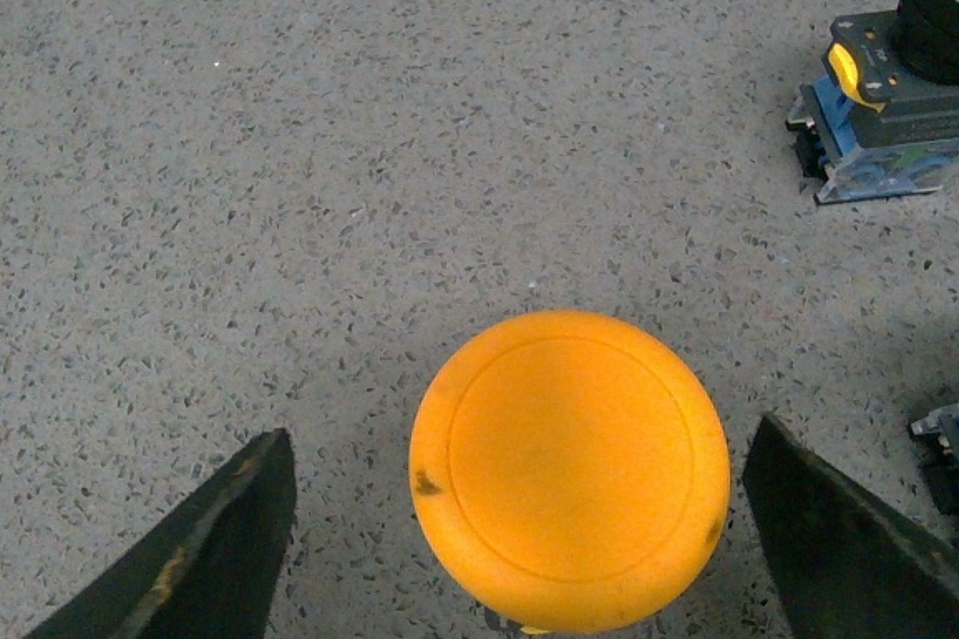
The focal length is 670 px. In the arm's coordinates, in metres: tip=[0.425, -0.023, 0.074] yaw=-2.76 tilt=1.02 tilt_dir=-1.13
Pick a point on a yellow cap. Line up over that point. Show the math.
Yellow cap: pixel (569, 460)
Where the gripper would land: (507, 444)
Gap right in the image ≈ 0.006 m
Gap up in the image ≈ -0.008 m
Image right, in the arm's axes = (cos(yaw), sin(yaw)) = (cos(-2.76), sin(-2.76)) = (-0.928, -0.372)
Image up, in the arm's axes = (-sin(yaw), cos(yaw)) = (0.372, -0.928)
Move = gap right · image right + gap up · image up = 0.006 · (-0.928, -0.372) + (-0.008) · (0.372, -0.928) = (-0.009, 0.005) m
Goal = tip + move = (0.425, -0.023) + (-0.009, 0.005) = (0.416, -0.018) m
Distance to move = √((-0.009)² + 0.005²) = 0.010 m
Lined up already (within 0.02 m)? 0.010 < 0.02, so yes
